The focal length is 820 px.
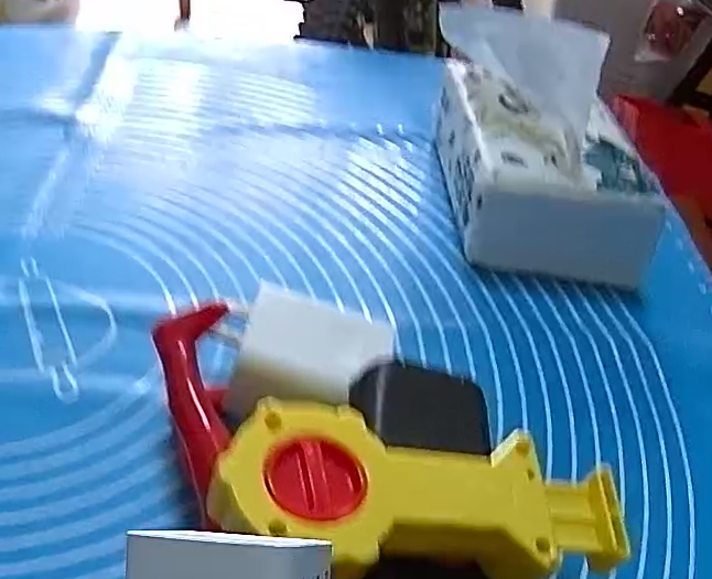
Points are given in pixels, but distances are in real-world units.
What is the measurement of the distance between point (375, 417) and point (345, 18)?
0.500 metres

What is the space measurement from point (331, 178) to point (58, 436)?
219mm

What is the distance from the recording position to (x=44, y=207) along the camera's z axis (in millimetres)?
379

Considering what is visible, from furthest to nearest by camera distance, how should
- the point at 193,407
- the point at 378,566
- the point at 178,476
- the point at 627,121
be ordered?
the point at 627,121 > the point at 178,476 > the point at 193,407 > the point at 378,566

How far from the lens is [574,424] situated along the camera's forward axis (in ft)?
1.026

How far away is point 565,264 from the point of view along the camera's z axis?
0.382 metres

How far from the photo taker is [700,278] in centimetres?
41.9

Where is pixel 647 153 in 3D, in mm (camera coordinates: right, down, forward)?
(388, -188, 1041)

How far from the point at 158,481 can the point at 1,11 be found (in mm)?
1659

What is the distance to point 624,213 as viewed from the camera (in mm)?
366

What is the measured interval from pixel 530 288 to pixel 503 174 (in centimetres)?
5.7

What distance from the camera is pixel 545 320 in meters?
0.363

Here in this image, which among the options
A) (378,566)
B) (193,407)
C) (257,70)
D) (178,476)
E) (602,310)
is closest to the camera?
(378,566)

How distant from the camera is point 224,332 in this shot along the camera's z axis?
319mm

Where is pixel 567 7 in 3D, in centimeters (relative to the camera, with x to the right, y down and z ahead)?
(39.4, -52.2, 142.1)

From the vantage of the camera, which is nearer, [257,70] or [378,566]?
[378,566]

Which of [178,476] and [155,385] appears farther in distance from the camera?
[155,385]

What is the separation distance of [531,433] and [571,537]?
0.088m

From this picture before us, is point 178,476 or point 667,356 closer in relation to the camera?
point 178,476

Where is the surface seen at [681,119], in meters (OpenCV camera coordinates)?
(0.454, -0.246, 1.072)

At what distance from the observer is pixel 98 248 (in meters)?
0.357

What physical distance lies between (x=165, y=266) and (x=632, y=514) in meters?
0.217

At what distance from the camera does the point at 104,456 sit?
0.262m
